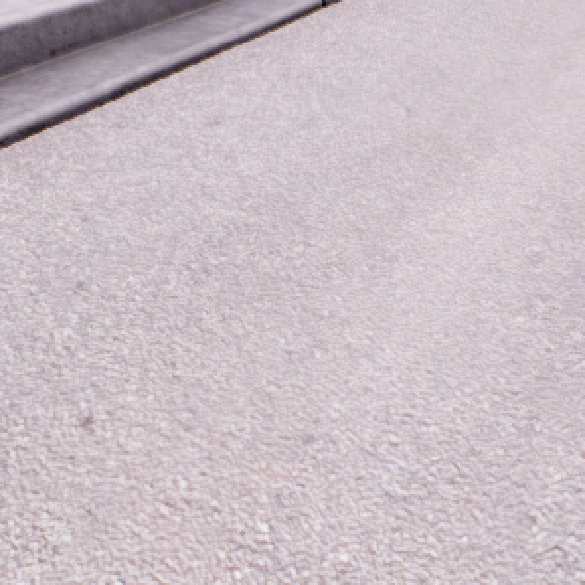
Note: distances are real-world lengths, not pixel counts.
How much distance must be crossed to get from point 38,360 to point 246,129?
4.34 ft

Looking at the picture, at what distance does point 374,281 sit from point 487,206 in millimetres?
568

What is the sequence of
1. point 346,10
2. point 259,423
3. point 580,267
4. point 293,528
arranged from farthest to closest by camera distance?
point 346,10 → point 580,267 → point 259,423 → point 293,528

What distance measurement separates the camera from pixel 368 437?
1285mm

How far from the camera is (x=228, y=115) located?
2.52m

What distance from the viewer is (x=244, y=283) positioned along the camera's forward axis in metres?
1.67

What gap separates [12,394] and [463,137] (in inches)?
72.1

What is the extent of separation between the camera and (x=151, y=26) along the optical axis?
10.4ft

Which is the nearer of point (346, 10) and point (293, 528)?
point (293, 528)

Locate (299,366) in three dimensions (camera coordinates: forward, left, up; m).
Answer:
(1.44, -0.02, -0.17)

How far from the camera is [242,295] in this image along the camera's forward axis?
5.36 feet

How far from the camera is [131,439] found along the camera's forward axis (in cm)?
127

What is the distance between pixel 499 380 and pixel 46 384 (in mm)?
1000

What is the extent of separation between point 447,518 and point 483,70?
2.45 meters

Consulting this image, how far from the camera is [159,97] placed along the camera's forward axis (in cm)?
265

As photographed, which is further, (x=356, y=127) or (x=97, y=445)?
(x=356, y=127)

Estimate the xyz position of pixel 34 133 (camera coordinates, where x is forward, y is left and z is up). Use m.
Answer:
(2.34, 0.96, 0.59)

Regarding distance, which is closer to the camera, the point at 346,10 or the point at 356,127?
the point at 356,127

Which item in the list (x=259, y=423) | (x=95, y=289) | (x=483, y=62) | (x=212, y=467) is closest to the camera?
(x=212, y=467)

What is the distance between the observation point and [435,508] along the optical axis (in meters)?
1.16

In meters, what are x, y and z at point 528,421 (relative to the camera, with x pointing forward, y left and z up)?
(1.33, -0.49, -0.27)

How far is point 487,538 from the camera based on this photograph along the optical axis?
44.0 inches

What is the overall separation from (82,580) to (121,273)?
0.84 m
